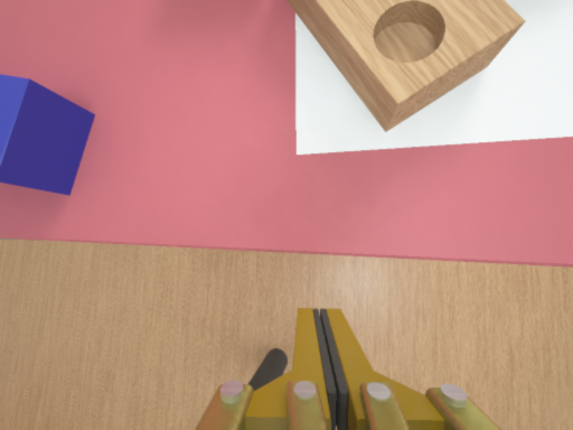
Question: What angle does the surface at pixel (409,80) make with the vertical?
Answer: 90 degrees

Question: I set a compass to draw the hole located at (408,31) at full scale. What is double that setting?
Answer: 41 millimetres

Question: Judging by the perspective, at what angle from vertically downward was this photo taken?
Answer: 13 degrees

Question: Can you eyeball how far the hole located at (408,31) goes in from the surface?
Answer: 16 millimetres

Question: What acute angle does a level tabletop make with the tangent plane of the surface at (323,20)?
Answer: 89 degrees

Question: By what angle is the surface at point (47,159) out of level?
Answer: 90 degrees

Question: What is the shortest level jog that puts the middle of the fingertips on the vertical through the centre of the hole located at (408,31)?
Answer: 165 millimetres

